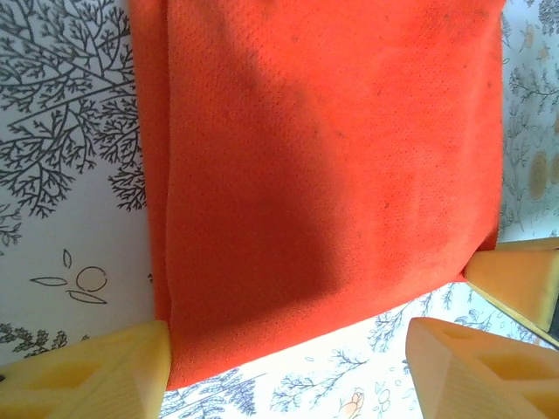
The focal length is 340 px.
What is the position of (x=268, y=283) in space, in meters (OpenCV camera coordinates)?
(-0.004, 0.023, 0.109)

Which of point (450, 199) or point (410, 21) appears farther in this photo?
point (450, 199)

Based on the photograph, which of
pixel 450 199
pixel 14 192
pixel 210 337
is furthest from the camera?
pixel 450 199

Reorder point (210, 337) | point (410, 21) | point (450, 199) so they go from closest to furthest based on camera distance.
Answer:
point (210, 337)
point (410, 21)
point (450, 199)

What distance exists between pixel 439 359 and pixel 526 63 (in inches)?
9.76

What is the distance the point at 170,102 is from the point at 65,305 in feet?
0.202

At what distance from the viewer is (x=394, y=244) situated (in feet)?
0.441

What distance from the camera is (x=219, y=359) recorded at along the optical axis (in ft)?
0.341

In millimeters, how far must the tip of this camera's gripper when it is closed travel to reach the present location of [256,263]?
24

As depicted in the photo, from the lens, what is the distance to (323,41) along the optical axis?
0.109m

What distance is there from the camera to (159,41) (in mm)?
91

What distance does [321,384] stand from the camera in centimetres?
15.1

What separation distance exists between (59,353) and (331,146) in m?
0.093

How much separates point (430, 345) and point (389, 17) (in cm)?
11.0

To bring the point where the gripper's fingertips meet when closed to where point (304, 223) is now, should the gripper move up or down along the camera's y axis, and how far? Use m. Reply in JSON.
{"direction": "up", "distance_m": 0.030}

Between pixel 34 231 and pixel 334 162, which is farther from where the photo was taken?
pixel 334 162

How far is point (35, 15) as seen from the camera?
0.261ft

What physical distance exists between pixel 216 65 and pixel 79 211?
0.177 ft

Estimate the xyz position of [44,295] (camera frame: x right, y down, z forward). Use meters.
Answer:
(-0.061, 0.022, 0.087)

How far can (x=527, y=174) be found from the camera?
256 millimetres

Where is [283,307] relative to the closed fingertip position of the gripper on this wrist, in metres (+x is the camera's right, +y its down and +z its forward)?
(-0.002, -0.003, 0.017)

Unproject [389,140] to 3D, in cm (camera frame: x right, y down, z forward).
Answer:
(4.1, -2.6, 12.9)

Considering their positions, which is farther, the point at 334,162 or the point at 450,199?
the point at 450,199

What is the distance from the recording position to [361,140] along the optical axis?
123mm

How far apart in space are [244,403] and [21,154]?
0.110m

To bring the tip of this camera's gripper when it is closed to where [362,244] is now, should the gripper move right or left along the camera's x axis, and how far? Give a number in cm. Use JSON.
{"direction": "right", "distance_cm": 2.8}

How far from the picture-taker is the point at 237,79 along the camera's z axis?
9.7 centimetres
